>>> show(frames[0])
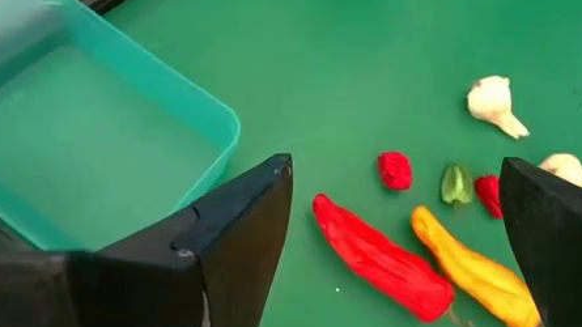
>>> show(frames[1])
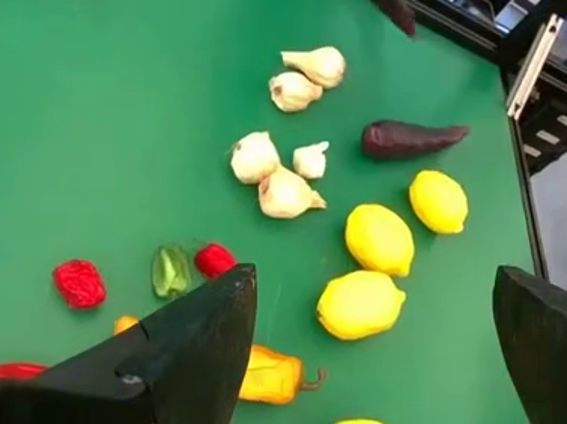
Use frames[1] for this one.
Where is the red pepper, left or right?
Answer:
left
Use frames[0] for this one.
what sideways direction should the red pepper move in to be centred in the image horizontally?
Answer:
left
